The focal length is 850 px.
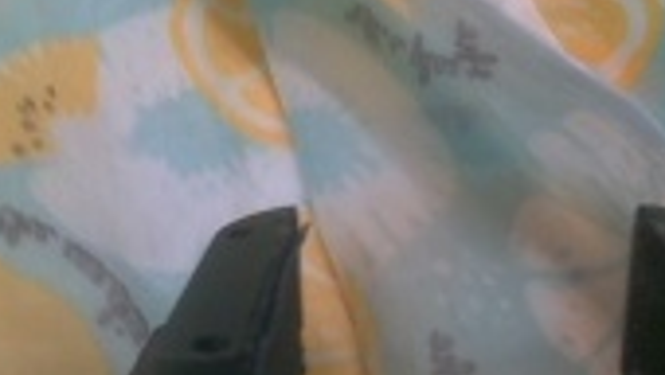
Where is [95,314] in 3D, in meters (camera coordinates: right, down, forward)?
(-0.026, 0.014, 0.095)

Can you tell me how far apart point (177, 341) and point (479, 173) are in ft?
0.14

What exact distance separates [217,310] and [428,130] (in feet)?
0.12

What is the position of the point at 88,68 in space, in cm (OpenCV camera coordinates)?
(-3.3, -1.6, 11.8)

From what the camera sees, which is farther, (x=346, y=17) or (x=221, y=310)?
(x=346, y=17)

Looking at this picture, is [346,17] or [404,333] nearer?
[404,333]

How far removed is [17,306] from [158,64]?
0.04m

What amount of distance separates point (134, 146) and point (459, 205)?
0.136ft

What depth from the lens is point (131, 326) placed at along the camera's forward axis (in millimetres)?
94

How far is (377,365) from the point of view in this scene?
0.294 feet

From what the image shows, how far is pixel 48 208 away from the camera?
0.10 m

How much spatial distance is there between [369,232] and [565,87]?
29 millimetres

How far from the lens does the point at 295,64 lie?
0.376 feet

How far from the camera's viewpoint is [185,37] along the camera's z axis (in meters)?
0.12

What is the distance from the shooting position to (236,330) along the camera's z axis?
7.5 centimetres

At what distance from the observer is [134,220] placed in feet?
0.33

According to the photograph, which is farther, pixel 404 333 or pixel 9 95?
pixel 9 95

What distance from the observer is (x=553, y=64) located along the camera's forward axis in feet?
0.33

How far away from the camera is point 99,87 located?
11.6 cm

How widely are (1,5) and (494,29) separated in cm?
7.2

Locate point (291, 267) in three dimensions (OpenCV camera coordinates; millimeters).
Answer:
(-4, 8, 89)
